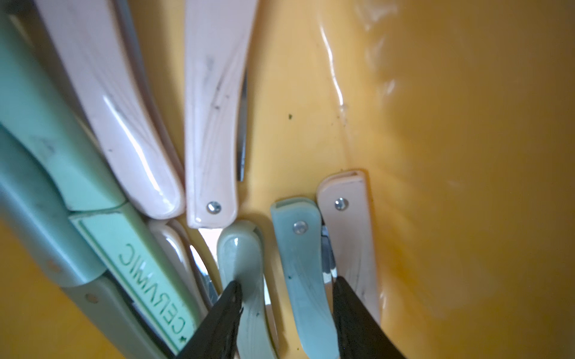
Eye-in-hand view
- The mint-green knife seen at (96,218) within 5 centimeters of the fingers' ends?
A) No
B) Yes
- A
